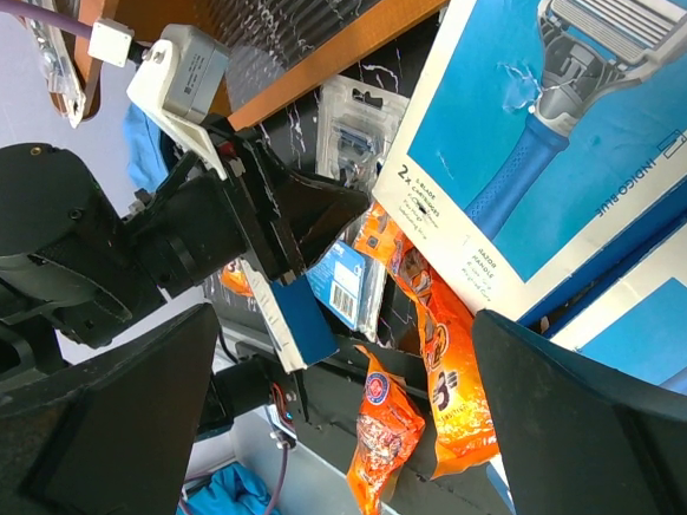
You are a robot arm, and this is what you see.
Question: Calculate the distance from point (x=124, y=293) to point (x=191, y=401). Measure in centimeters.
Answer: ~13.6 centimetres

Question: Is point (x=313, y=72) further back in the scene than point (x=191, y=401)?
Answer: yep

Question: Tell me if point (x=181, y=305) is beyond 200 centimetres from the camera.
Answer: nope

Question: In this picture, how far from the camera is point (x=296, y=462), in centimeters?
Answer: ~61.3 centimetres

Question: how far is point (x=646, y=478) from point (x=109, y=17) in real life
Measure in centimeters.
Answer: ~30.8 centimetres

